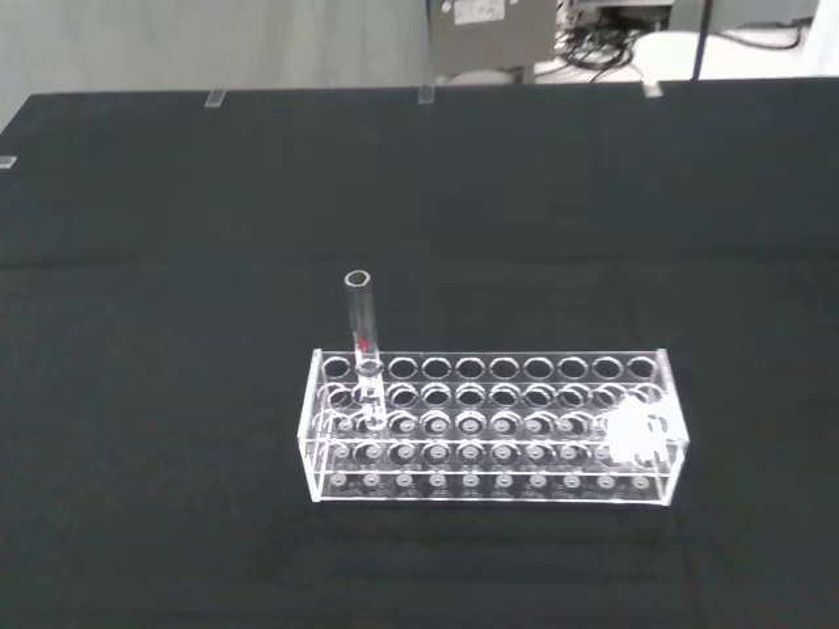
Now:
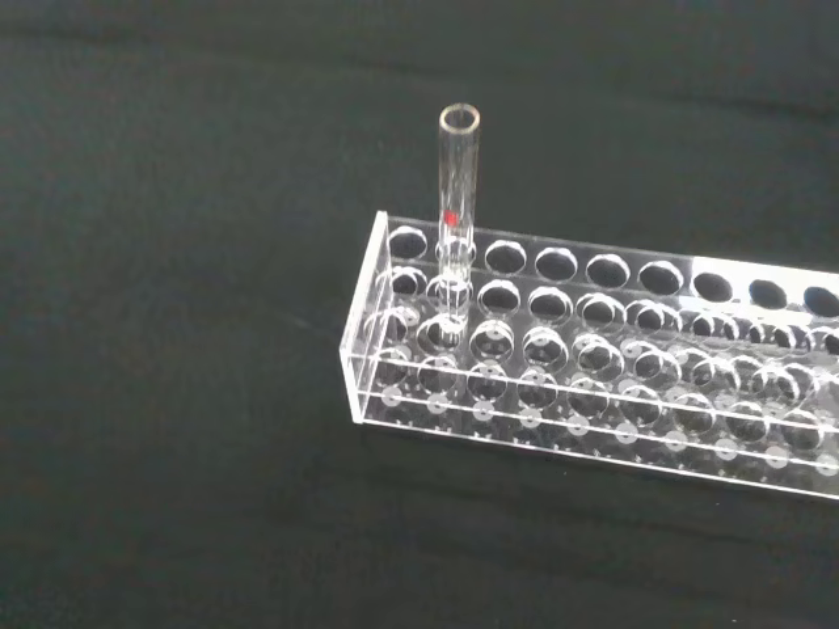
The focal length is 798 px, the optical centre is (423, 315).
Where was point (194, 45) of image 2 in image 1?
[166, 259]
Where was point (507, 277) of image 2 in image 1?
[406, 379]
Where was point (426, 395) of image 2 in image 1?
[362, 468]
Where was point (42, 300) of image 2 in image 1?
[71, 451]
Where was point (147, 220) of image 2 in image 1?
[144, 385]
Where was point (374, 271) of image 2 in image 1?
[315, 386]
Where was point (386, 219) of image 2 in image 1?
[320, 353]
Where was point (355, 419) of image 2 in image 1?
[314, 499]
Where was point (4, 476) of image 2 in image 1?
[57, 576]
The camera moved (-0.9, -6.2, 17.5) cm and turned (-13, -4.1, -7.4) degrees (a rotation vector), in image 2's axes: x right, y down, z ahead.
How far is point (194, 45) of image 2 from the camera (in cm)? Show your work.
In image 1: (166, 259)
Lens distortion: small
Corrected for the turn = (166, 259) rotated by (13, 4.1, 7.4) degrees = (239, 44)
Disparity in x = 239 − 194 = 45 px
Pixels from centre = 239 − 423 = -184 px
Depth = (focal length × move right − pixels from centre × move ahead) ÷ disparity = (798 × (-0.9) − (-184) × 17.5) ÷ 45 = (-718.2 − (-3220)) ÷ 45 = 2501.8 ÷ 45 = 55.6 cm
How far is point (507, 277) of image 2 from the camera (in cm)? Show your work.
In image 1: (406, 379)
Lens distortion: small
Corrected for the turn = (406, 379) rotated by (13, 4.1, 7.4) degrees = (467, 198)
Disparity in y = 198 − 277 = -79 px
Pixels from centre = 198 − 315 = -117 px
Depth = (focal length × move down − pixels from centre × move ahead) ÷ disparity = (798 × (-6.2) − (-117) × 17.5) ÷ (-79) = (-4947.6 − (-2047.5)) ÷ (-79) = -2900.1 ÷ (-79) = 36.7 cm
